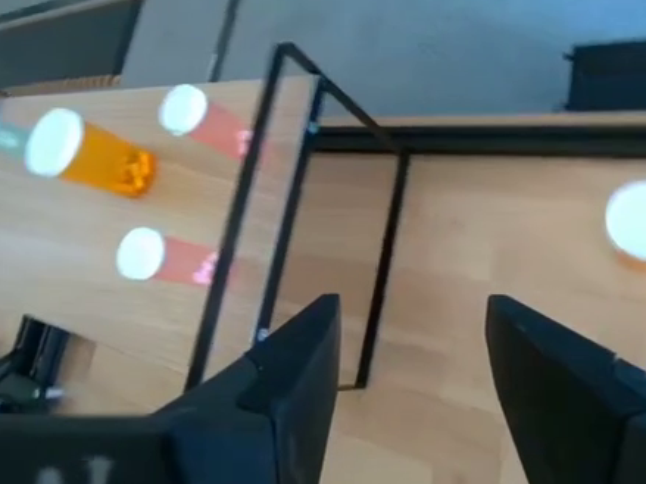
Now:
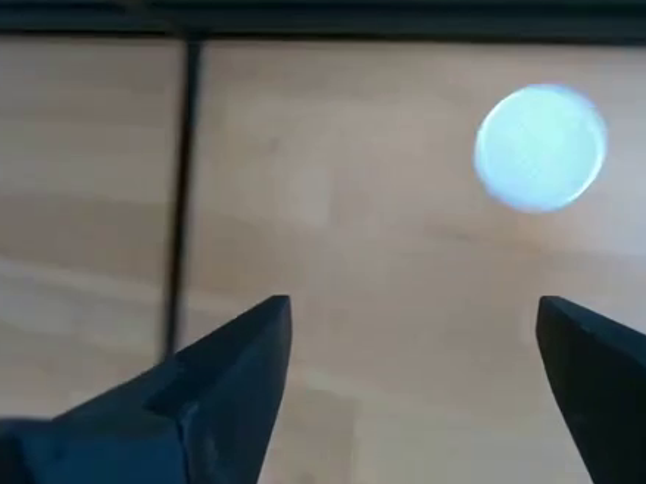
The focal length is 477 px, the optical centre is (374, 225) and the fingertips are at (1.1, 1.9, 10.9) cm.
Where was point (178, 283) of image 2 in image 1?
[377, 320]
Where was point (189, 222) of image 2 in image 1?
[390, 276]
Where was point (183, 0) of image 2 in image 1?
[411, 131]
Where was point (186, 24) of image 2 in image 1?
[408, 145]
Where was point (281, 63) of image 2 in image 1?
[465, 171]
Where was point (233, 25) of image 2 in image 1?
[438, 146]
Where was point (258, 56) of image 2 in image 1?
[448, 166]
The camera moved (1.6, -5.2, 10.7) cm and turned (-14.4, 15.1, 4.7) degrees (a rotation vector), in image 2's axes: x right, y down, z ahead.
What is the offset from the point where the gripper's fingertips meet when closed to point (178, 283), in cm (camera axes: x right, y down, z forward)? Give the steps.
Same point in image 1: (377, 320)
Lens distortion: small
With the camera's turn undone = (377, 320) rotated by (14.4, -15.1, -4.7) degrees = (252, 204)
Shift in y = 204 - 283 = -79 px
Pixels from centre = 204 - 225 = -21 px
Depth = (focal length * move down - pixels from centre * move ahead) / shift = (477 * (-5.2) - (-21) * 10.7) / (-79) = (-2480.4 - (-224.7)) / (-79) = -2255.7 / (-79) = 28.6 cm
Right of the camera = (x - centre x) * depth / focal length = (178 - 374) * 28.6 / 477 = -11.8 cm
Down from the camera = (y - centre y) * depth / focal length = (283 - 225) * 28.6 / 477 = 3.5 cm
From the fingertips = (right, down, depth) - fingertips = (-11.8, 3.5, 28.6) - (1.1, 1.9, 10.9) = (-12.9, 1.6, 17.7) cm
If I closed now, would that point be between the fingertips? no
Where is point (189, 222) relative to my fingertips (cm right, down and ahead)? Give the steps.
Same point in image 1: (390, 276)
Lens distortion: small
With the camera's turn undone = (390, 276) rotated by (14.4, -15.1, -4.7) degrees = (261, 158)
Shift in x = 261 - 189 = 72 px
Pixels from centre = 261 - 374 = -113 px
Depth = (focal length * move right - pixels from centre * move ahead) / shift = (477 * 1.6 - (-113) * 10.7) / 72 = (763.2 - (-1209.1)) / 72 = 1972.3 / 72 = 27.4 cm
Right of the camera = (x - centre x) * depth / focal length = (189 - 374) * 27.4 / 477 = -10.6 cm
Down from the camera = (y - centre y) * depth / focal length = (222 - 225) * 27.4 / 477 = -0.2 cm
From the fingertips = (right, down, depth) - fingertips = (-10.6, -0.2, 27.4) - (1.1, 1.9, 10.9) = (-11.7, -2.1, 16.5) cm
If I closed now, would that point be between the fingertips? no
